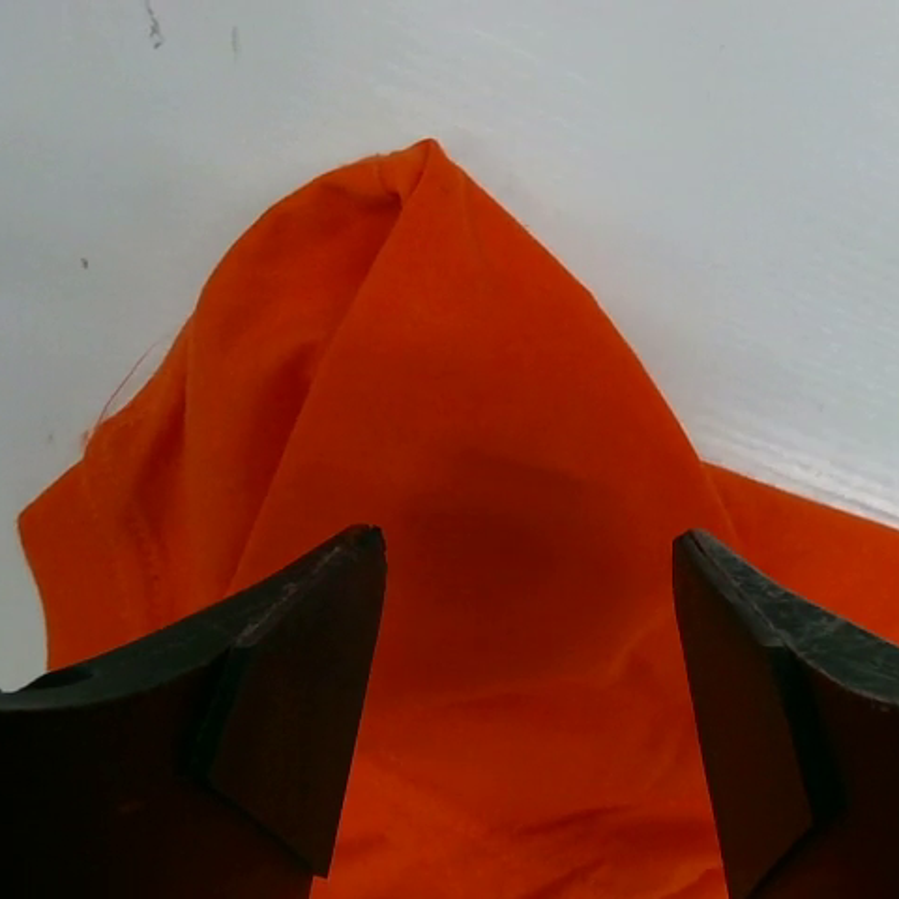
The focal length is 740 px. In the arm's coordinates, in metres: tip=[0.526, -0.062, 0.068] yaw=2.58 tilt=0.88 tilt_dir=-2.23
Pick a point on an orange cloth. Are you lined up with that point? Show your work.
Orange cloth: pixel (388, 364)
Where the gripper would land if it went straight down: (519, 522)
Error right in the picture ≈ -0.032 m
Error up in the picture ≈ 0.039 m
Picture right, in the arm's axes = (cos(yaw), sin(yaw)) = (cos(2.58), sin(2.58)) = (-0.846, 0.533)
Picture up, in the arm's axes = (-sin(yaw), cos(yaw)) = (-0.533, -0.846)
Move = error right × picture right + error up × picture up = -0.032 × (-0.846, 0.533) + 0.039 × (-0.533, -0.846) = (0.006, -0.050) m
New position = tip + move = (0.526, -0.062) + (0.006, -0.050) = (0.532, -0.112) m
Length of the move = √(0.006² + (-0.050)²) = 0.050 m
Lined up (within 0.02 m)? 0.050 ≥ 0.02, so no
